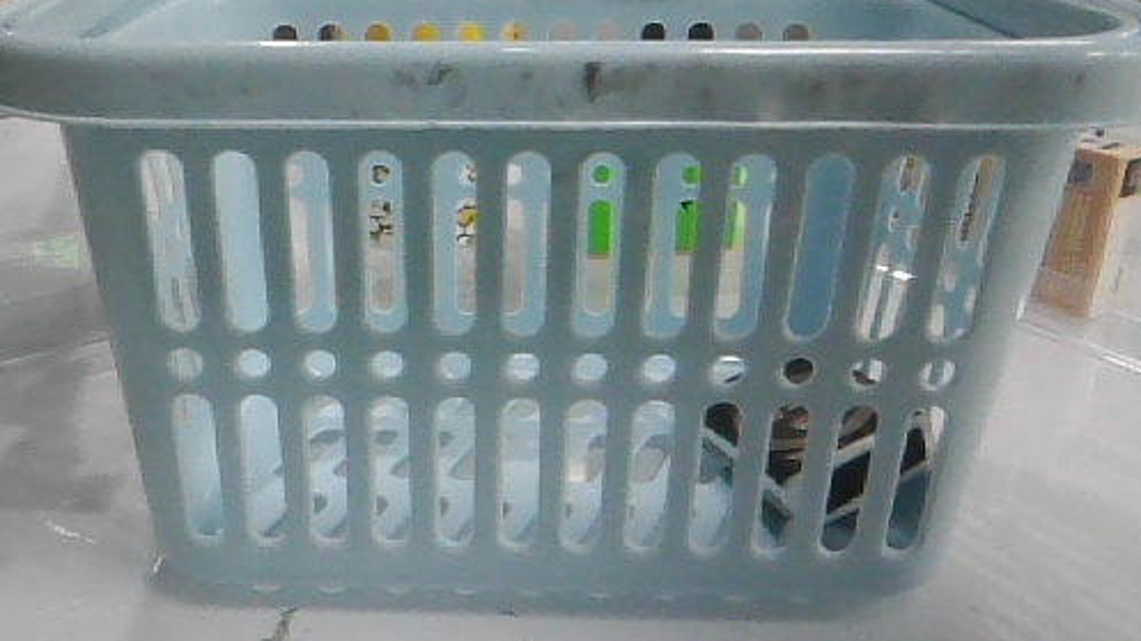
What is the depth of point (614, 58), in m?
0.258
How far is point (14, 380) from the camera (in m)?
0.510
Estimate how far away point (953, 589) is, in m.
0.371
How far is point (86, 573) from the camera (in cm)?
38.1
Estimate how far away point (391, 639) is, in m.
0.351
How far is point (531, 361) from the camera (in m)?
0.315
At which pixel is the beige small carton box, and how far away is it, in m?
(1112, 175), 0.523 m
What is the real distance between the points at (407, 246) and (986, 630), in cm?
21.8
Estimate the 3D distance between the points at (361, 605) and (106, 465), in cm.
13.5
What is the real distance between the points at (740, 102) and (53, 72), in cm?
16.1
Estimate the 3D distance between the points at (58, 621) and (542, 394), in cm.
17.3
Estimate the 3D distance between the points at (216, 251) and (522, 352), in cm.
8.8
